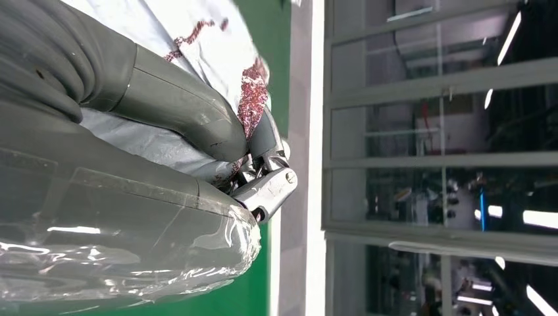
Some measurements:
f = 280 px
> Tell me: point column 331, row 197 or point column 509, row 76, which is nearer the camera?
Point column 509, row 76
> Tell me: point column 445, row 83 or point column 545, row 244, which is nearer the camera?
Point column 545, row 244
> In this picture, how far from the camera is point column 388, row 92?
About 260 centimetres
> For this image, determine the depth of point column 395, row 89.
About 257 centimetres
